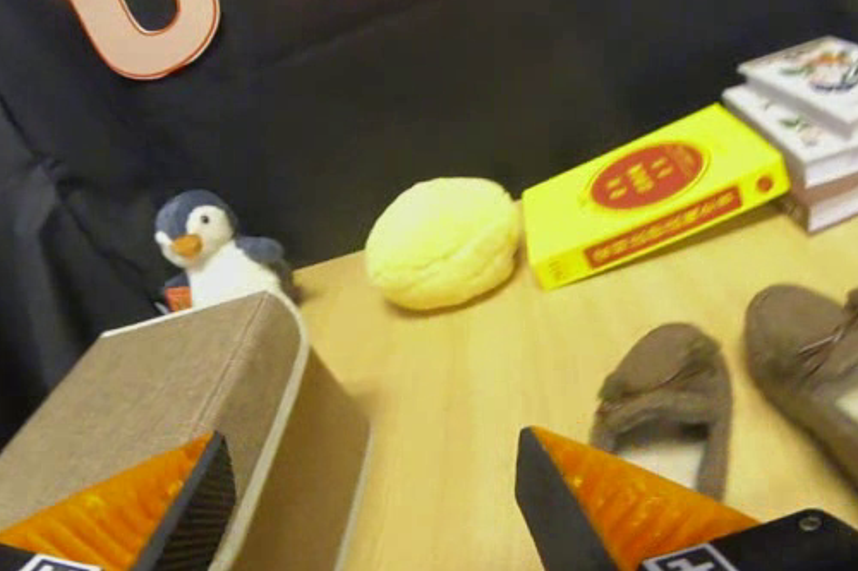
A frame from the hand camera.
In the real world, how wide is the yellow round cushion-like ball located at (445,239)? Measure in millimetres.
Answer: Around 151 millimetres
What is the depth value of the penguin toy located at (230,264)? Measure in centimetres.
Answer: Around 65.7 centimetres
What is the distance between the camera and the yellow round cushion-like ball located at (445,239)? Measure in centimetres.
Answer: Around 53.4 centimetres
